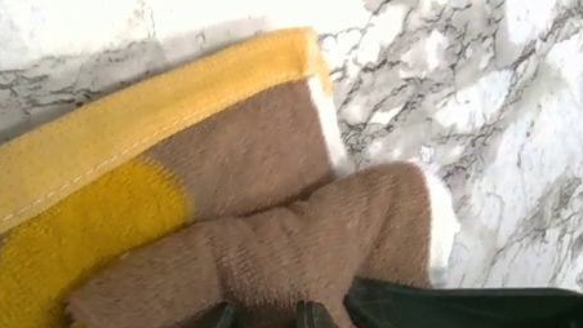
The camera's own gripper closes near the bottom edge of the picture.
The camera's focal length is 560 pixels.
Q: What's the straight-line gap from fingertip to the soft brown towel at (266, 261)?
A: 1.4 cm.
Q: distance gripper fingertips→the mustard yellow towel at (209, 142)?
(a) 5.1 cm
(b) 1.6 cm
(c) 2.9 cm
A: (a) 5.1 cm
